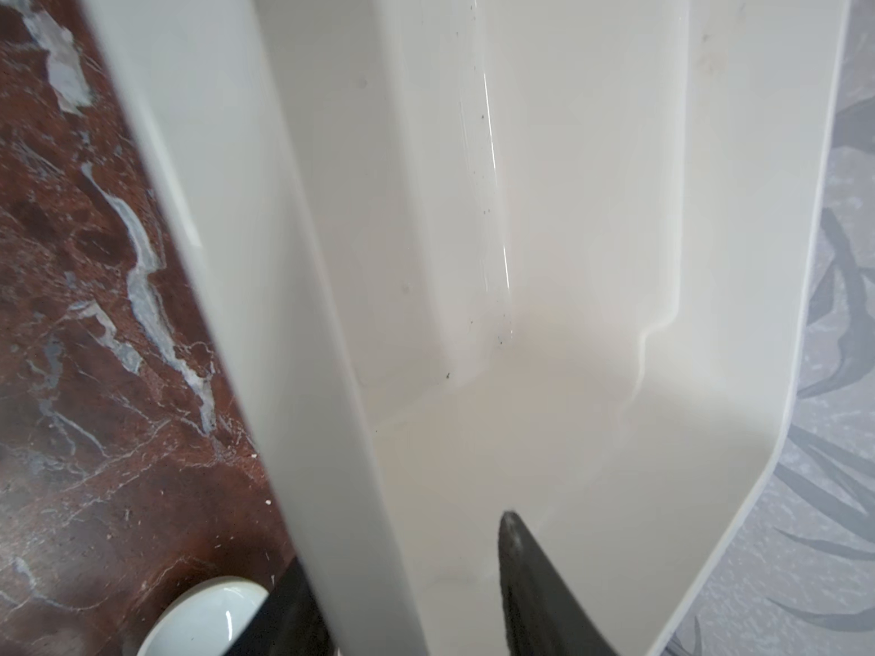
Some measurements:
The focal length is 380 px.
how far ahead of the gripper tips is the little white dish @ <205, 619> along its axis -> approximately 0.052 m
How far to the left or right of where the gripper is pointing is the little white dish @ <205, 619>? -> left 0.112 m
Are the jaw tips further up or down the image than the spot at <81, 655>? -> up
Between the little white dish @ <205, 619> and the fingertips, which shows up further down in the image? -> the little white dish @ <205, 619>
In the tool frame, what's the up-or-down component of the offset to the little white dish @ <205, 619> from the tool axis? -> down 0.137 m
